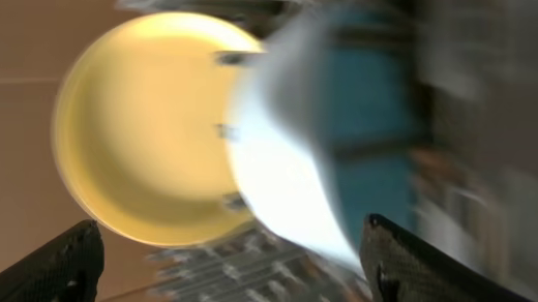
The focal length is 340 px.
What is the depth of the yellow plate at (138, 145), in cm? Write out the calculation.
Actual size ≈ 17.7 cm
Opposite edges: (148, 242), (160, 13)
Size in pixels = √((160 - 148)² + (242 - 13)²) = 229 px
Distance = focal length · actual size / size in pixels = 340 · 17.7 / 229 = 26.3 cm
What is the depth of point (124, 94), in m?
0.268
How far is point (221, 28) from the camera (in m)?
0.260
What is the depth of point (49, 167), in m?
0.532
